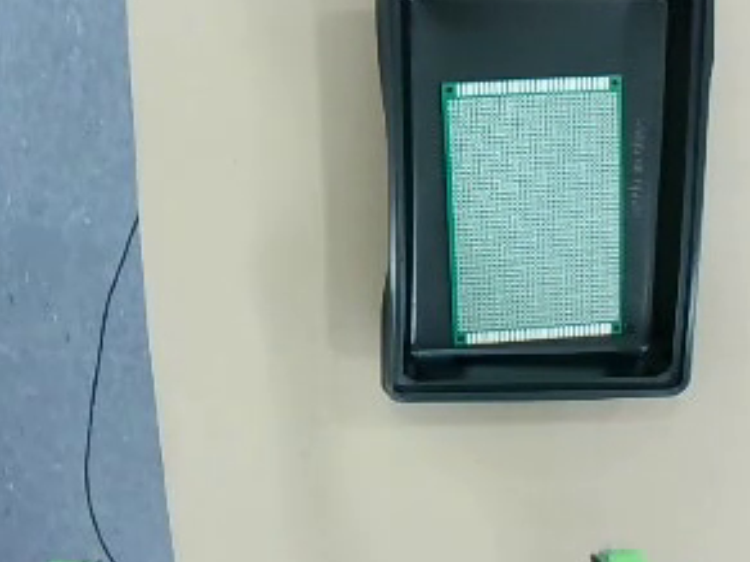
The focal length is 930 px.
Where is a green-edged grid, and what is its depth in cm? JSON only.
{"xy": [535, 142], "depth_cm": 39.7}
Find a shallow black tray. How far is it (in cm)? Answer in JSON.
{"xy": [461, 14], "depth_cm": 38.1}
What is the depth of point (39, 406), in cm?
136.7
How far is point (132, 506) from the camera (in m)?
1.415
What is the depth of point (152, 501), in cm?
141.0
